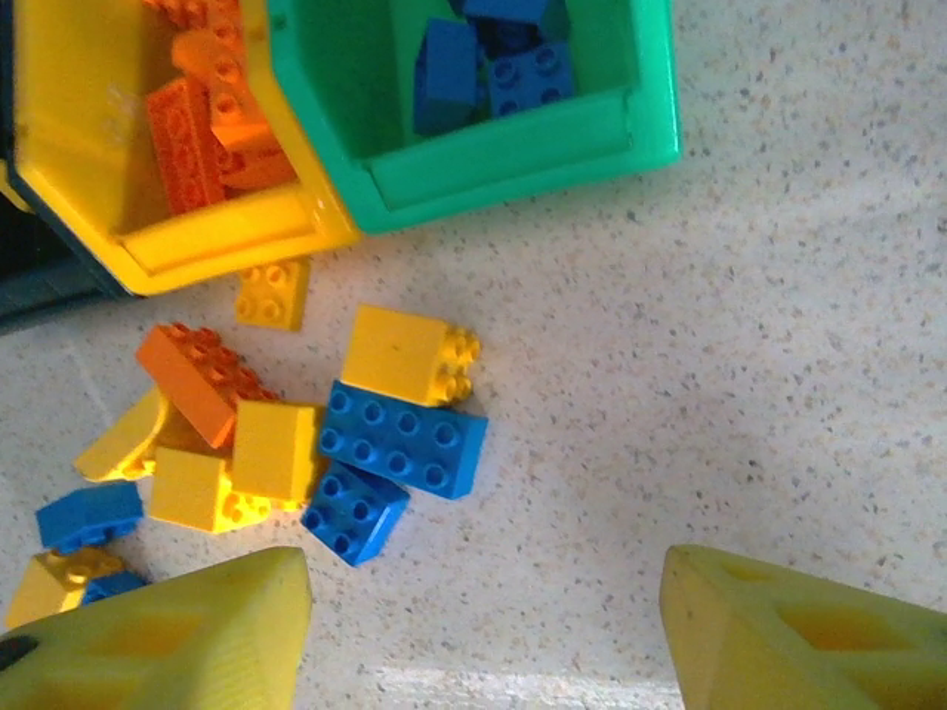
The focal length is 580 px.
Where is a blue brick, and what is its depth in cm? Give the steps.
Pixel: (422, 447)
Edge pixels: (324, 422), (476, 461)
Size in pixels = sqrt((476 - 324)**2 + (461 - 422)**2) = 157 px
Real size ~ 6.4 cm
Depth = focal length * real size / size in pixels = 580 * 6.4 / 157 = 23.6 cm
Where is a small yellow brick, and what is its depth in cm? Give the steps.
Pixel: (412, 358)
Edge pixels: (349, 342), (467, 371)
Size in pixels = sqrt((467 - 349)**2 + (371 - 342)**2) = 122 px
Real size ~ 4.8 cm
Depth = focal length * real size / size in pixels = 580 * 4.8 / 122 = 22.8 cm
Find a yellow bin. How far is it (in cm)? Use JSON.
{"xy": [91, 58], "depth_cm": 25.0}
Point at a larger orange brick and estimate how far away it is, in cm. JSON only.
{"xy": [199, 373], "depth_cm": 24.9}
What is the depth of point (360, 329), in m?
0.222
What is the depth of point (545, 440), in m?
0.226
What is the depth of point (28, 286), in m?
0.279
